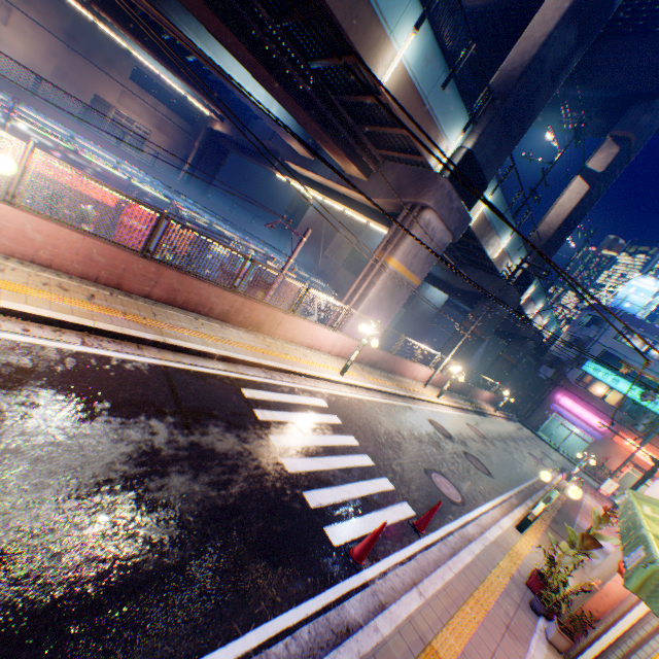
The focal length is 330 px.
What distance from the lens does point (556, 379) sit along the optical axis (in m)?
37.3

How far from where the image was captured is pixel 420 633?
4.75 m

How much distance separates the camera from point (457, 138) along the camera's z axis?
584 inches

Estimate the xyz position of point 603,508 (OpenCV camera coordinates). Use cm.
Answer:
(606, 395, 728)

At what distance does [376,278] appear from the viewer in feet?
53.9

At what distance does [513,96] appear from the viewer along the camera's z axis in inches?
570

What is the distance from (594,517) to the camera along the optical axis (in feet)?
24.4

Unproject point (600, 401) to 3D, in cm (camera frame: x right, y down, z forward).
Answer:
(2838, 749, 3447)

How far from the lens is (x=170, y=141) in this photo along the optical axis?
43.3 meters

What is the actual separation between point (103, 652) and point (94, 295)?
21.7 feet

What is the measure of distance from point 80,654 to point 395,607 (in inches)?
157

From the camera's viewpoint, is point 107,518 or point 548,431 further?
point 548,431

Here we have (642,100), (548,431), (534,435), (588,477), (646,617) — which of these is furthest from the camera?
(548,431)

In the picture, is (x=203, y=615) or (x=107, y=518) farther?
(x=107, y=518)

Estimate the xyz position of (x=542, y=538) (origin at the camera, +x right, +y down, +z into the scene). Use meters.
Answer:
(6.90, 6.76, 10.69)

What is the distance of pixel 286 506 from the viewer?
18.5 ft

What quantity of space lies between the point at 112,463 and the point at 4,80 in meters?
28.5

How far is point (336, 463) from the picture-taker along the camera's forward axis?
25.2 feet

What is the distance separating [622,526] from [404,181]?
601 inches

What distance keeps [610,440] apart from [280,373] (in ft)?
129

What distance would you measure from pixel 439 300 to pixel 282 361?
107 ft

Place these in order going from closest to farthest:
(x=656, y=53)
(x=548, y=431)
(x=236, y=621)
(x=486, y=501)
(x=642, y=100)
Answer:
1. (x=236, y=621)
2. (x=486, y=501)
3. (x=656, y=53)
4. (x=642, y=100)
5. (x=548, y=431)
